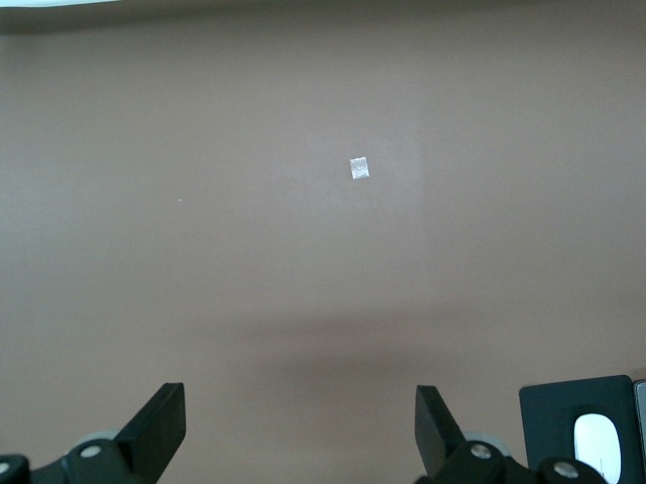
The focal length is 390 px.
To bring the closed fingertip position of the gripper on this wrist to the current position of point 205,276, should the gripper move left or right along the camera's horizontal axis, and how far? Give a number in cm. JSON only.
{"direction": "left", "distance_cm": 17.6}

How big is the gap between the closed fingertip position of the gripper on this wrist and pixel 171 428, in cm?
5.2

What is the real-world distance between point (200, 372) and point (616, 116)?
2.375 ft

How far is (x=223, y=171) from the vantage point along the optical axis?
0.595m

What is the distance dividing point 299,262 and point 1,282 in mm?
485

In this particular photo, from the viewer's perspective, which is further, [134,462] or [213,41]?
[213,41]

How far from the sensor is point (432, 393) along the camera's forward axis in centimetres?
13.9

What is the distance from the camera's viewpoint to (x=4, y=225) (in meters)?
0.620

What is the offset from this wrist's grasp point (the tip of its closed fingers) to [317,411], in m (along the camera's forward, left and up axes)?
(0.436, 0.003, -0.193)

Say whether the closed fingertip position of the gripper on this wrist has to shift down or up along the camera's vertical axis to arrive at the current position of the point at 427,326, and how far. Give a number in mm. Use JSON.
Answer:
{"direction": "down", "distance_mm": 57}

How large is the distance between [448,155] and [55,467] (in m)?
0.566

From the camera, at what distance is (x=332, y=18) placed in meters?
0.571

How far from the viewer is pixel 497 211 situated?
572 millimetres

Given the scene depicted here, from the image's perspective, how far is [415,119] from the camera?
572mm

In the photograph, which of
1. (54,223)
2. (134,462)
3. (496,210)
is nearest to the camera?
(134,462)

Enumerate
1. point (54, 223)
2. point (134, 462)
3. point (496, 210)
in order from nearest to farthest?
point (134, 462) → point (496, 210) → point (54, 223)

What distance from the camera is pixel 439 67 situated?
566mm

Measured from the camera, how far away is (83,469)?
97mm

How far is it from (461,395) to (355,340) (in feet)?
0.590

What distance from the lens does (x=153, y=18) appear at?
1.929 feet

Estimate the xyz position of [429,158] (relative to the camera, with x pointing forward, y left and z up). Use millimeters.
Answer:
(575, -152, 129)

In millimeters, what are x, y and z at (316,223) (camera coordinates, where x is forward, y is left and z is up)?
(590, 15, 35)

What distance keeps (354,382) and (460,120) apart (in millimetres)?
421

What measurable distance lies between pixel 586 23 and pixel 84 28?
0.743 m

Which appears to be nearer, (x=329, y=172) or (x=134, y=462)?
(x=134, y=462)

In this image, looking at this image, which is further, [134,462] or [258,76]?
[258,76]

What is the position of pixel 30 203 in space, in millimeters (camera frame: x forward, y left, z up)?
(616, 469, 69)
